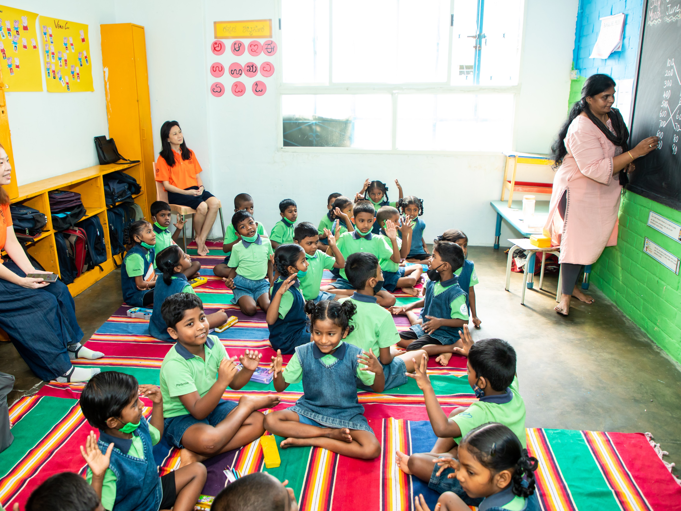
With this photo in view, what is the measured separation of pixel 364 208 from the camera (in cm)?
396

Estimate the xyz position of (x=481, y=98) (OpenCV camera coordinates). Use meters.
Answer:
(1.56, -1.73, 5.80)

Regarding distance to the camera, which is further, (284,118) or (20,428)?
(284,118)

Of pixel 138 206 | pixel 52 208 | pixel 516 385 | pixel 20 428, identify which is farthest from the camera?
pixel 138 206

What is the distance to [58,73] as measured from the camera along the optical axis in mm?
4787

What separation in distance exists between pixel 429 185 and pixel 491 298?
1965 mm

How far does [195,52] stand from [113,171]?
1660 millimetres

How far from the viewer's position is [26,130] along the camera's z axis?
441 cm

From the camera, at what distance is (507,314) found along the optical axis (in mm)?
4084

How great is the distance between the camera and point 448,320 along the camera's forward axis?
317 centimetres

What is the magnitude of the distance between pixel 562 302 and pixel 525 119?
2.47 m

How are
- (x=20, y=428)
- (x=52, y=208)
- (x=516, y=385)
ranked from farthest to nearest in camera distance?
(x=52, y=208)
(x=20, y=428)
(x=516, y=385)

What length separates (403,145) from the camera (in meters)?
6.03

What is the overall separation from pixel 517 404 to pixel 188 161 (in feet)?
15.4

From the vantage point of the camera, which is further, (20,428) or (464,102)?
(464,102)

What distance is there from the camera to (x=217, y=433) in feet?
7.49

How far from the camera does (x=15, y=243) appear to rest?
10.8 feet

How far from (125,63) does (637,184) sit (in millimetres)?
5030

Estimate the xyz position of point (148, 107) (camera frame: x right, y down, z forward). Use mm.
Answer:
(-2164, -1670, 5860)

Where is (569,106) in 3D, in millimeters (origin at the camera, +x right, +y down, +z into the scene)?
(2439, -1589, 5595)

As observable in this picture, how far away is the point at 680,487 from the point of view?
224 cm

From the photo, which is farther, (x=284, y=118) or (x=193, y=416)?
(x=284, y=118)

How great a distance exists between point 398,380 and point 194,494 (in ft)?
4.42
